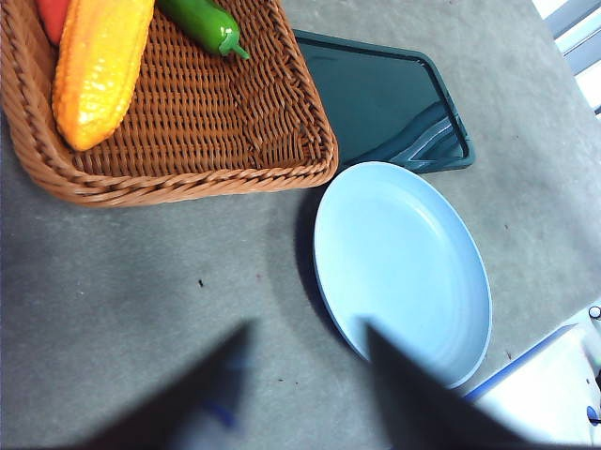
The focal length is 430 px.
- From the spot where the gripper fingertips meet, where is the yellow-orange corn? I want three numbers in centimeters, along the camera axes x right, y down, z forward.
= (-11.9, -14.3, 12.7)
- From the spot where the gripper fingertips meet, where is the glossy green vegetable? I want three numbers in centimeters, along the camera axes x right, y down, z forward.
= (-7.9, -18.5, 19.9)
